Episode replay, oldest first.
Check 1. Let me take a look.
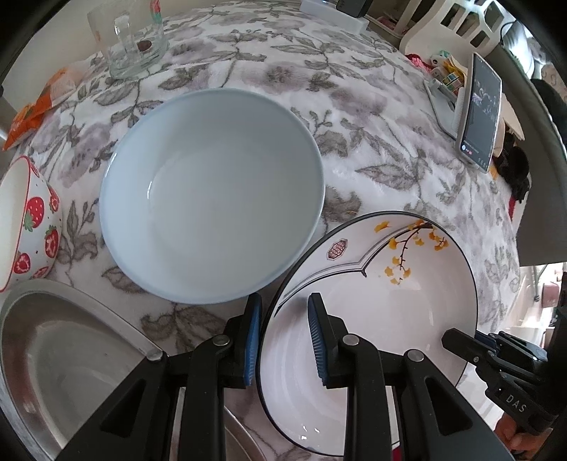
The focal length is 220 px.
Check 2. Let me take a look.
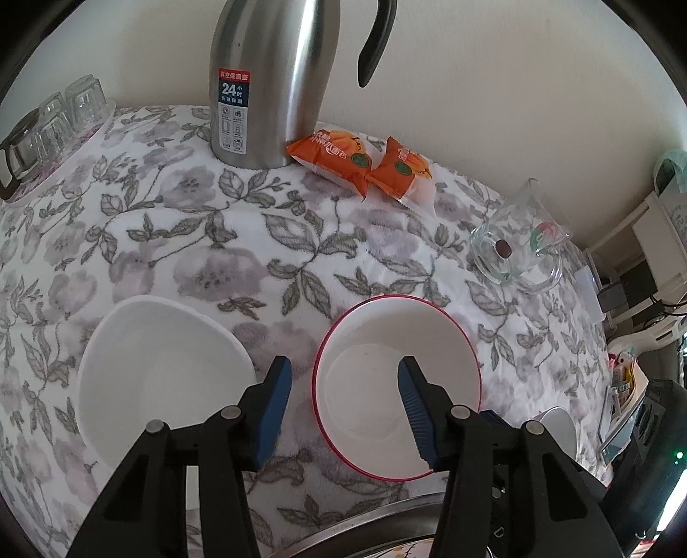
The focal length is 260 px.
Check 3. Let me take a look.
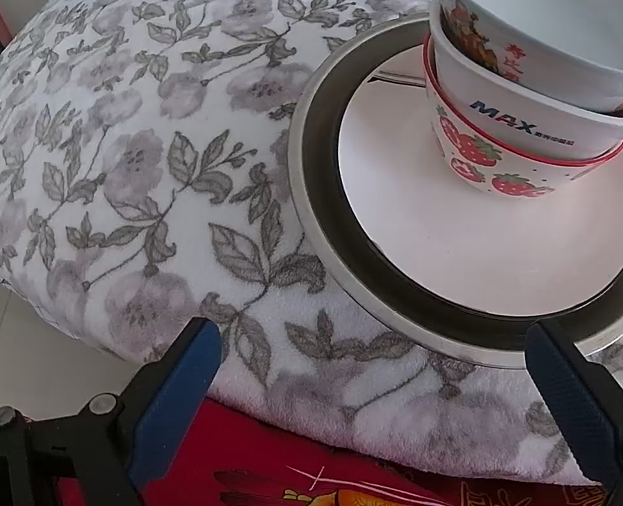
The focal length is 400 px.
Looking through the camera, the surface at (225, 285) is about 24.6 centimeters away.
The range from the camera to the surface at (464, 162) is 17.4 centimeters.
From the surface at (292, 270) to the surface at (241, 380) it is 7.4 centimeters.
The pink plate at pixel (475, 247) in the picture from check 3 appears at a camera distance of 19.0 centimeters.
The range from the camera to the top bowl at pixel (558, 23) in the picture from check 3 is 13.3 centimeters.
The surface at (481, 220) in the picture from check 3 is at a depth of 19.7 centimeters.
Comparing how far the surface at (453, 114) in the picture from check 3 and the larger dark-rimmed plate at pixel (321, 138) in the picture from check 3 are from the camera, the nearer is the surface at (453, 114) in the picture from check 3.
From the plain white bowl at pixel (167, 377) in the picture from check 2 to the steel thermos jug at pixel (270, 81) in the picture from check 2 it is 25.8 centimeters.
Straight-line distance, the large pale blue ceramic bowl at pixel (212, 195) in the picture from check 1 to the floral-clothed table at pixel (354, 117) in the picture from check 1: 14.7 centimeters.
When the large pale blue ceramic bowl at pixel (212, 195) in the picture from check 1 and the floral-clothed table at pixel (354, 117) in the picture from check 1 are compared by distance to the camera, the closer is the large pale blue ceramic bowl.
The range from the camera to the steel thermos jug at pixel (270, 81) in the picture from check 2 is 16.9 centimeters.
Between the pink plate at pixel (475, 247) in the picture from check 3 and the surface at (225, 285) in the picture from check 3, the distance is 15.1 centimeters.
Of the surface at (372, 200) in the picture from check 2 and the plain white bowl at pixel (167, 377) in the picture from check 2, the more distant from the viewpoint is the surface at (372, 200) in the picture from check 2.
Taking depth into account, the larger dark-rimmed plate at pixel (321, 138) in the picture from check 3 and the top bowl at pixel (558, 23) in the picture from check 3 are 13.5 centimeters apart.
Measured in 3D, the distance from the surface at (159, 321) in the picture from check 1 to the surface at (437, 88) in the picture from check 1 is 44.0 centimeters.
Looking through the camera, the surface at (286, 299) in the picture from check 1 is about 11.8 centimeters away.
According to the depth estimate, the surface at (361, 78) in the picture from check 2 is 17.5 centimeters from the camera.
